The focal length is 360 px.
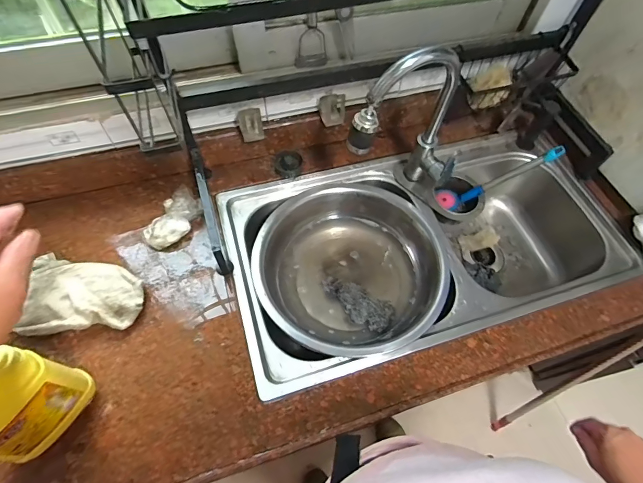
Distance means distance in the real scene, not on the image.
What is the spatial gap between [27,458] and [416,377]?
1.859ft

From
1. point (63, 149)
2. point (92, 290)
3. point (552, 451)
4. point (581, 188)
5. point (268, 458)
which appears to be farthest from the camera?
point (552, 451)

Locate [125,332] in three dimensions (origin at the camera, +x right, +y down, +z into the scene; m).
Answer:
(-0.328, 0.153, 0.613)

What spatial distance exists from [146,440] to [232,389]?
13.8cm

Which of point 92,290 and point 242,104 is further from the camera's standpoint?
point 242,104

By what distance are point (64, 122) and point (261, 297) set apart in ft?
1.511

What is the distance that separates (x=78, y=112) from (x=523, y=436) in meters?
1.520

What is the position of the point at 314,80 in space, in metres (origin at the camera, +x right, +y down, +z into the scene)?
(-0.013, -0.292, 0.666)

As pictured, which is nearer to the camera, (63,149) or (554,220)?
(63,149)

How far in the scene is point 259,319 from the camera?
2.138ft

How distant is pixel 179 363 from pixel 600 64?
39.78 inches

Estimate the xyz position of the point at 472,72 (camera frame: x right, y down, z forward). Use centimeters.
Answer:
(32.0, -35.7, 77.0)

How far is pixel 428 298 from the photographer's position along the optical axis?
74.3 cm

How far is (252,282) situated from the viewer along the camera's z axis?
0.685m

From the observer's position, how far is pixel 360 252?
2.681 feet

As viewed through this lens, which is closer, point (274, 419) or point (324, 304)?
point (274, 419)

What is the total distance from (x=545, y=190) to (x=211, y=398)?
0.876 meters

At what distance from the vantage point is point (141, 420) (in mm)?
552

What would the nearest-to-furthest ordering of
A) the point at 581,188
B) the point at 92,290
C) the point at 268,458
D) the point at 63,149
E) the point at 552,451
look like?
the point at 268,458 < the point at 92,290 < the point at 63,149 < the point at 581,188 < the point at 552,451

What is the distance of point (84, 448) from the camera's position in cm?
53.1

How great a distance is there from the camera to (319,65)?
26.90 inches

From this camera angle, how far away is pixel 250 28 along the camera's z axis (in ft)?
2.030

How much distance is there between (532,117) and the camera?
0.861 meters
